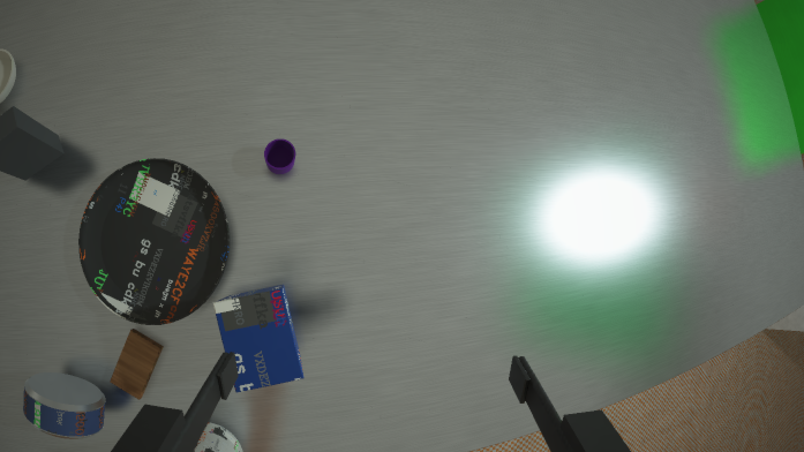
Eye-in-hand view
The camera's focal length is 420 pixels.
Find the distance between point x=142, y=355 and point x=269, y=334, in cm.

16

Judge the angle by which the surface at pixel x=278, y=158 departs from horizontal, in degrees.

0

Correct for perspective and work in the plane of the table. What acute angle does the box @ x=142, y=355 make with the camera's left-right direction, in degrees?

63

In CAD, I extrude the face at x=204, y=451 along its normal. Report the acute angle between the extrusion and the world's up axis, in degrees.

90

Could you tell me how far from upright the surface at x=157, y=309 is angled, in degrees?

67

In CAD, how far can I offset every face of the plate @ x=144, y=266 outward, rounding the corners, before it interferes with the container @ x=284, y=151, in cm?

6

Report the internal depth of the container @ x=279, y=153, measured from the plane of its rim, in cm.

2

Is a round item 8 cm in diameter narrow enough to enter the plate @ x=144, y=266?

Yes

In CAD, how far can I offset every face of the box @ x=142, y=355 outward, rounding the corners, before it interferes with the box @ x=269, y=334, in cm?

8

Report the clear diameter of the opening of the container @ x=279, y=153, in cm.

3

